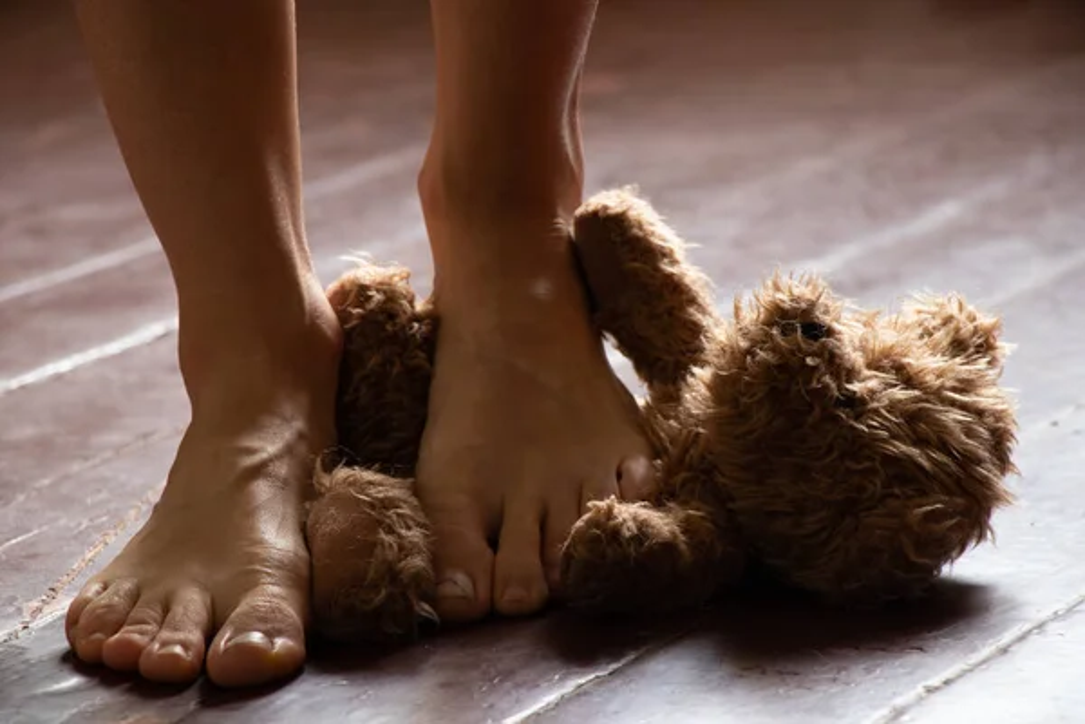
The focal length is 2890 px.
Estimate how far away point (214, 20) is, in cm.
120.1
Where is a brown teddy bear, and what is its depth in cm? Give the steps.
Position in the image: (720, 424)
Endpoints: (324, 462), (1013, 419)
Size in the image = sqrt((1013 - 324)^2 + (462 - 419)^2) = 690 px
Real size ≈ 28.0 cm
Depth = focal length * real size / size in the image = 2890 * 28.0 / 690 = 117.3 cm
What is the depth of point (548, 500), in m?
1.21
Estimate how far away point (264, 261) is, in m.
1.22
